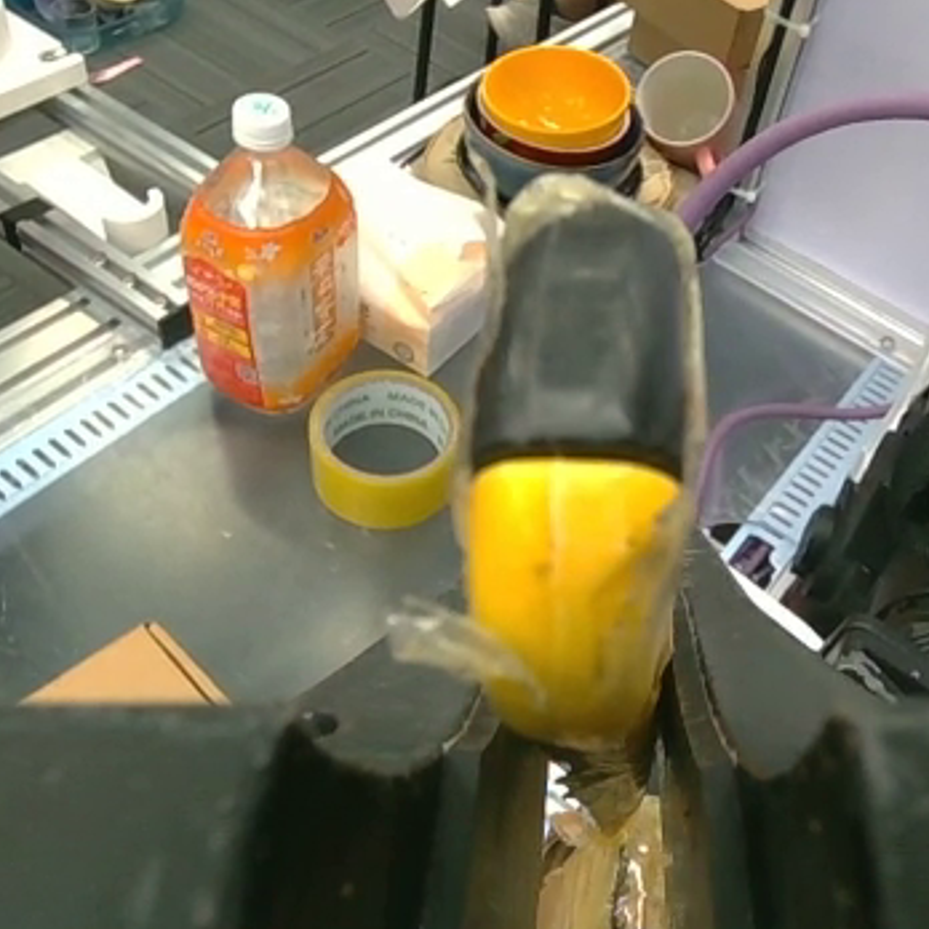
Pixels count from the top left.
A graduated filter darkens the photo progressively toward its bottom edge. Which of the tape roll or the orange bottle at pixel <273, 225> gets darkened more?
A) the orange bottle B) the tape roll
B)
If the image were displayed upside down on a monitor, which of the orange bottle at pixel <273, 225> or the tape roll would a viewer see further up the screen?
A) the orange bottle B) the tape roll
B)
